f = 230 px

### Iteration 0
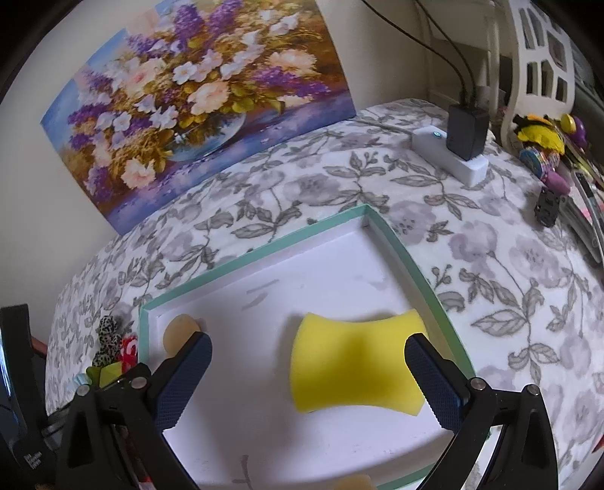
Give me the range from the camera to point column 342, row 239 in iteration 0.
23.9 cm
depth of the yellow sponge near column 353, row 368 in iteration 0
14.1 cm

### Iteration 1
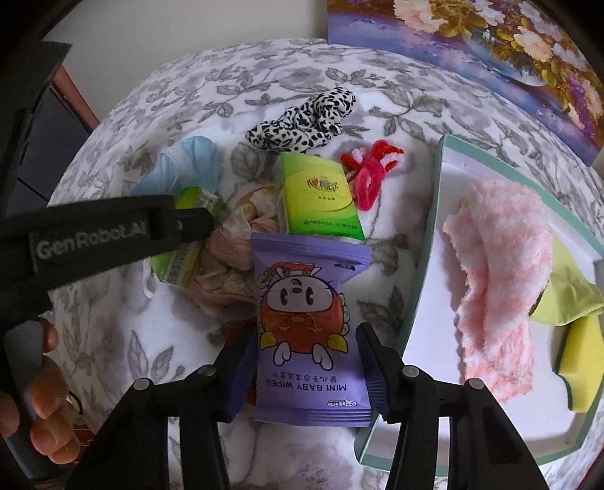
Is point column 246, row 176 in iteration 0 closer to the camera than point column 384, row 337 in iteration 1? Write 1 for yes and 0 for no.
0
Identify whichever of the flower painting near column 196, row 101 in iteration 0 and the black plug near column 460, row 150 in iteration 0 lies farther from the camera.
The flower painting
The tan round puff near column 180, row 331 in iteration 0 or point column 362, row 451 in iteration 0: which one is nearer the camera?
Point column 362, row 451 in iteration 0
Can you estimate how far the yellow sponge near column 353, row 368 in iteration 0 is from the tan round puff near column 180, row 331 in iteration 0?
18.0 cm
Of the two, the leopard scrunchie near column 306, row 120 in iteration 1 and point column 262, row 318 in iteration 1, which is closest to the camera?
Point column 262, row 318 in iteration 1
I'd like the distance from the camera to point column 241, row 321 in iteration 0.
22.0 cm
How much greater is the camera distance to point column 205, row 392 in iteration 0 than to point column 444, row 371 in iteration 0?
11.8 cm
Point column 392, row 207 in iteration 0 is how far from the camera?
24.5 cm
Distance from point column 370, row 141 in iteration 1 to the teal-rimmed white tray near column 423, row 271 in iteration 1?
13.0 cm
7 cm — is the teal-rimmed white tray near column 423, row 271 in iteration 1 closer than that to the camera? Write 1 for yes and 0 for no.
0
